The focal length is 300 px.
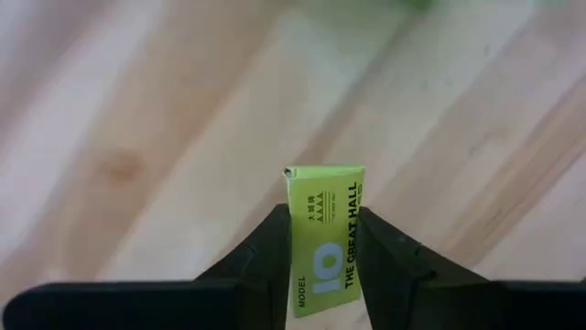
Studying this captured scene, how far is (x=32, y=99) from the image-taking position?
0.442 ft

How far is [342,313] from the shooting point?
18.3cm

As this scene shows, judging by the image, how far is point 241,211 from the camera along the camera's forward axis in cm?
15.9

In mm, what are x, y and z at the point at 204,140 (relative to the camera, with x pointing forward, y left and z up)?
(148, 45, 14)

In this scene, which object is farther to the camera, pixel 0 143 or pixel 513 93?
pixel 513 93

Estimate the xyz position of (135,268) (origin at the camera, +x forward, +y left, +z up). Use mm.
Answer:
(161, 87, -54)

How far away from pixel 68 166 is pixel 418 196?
18.4 cm

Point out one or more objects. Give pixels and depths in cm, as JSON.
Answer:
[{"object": "green staple box", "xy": [325, 243], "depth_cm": 9.9}]

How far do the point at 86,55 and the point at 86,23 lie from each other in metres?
0.014

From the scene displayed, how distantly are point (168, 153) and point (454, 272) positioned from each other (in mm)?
133

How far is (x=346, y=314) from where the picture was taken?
7.23 inches

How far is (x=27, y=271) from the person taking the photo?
15.4 centimetres

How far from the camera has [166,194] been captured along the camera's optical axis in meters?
0.153

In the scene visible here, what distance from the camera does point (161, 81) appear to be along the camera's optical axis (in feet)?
0.455

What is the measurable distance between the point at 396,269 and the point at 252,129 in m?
0.103

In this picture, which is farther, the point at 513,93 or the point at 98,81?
the point at 513,93

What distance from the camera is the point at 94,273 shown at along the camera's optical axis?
0.159m
